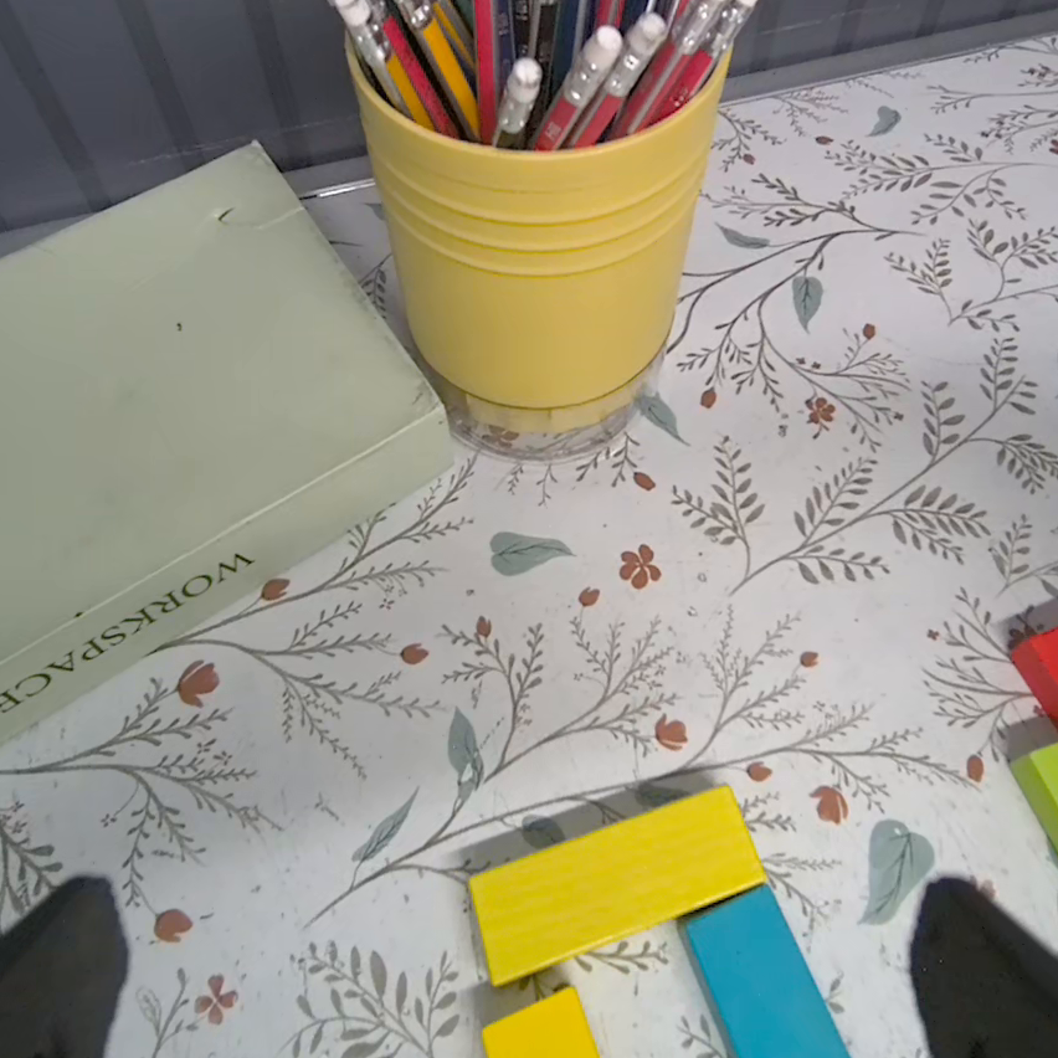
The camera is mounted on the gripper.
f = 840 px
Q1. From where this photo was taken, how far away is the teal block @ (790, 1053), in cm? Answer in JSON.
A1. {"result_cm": 23.6}

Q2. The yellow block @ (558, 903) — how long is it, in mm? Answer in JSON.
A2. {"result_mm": 88}

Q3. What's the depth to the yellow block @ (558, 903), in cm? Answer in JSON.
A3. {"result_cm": 25.8}

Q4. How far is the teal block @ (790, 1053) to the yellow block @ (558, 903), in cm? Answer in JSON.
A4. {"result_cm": 7.4}

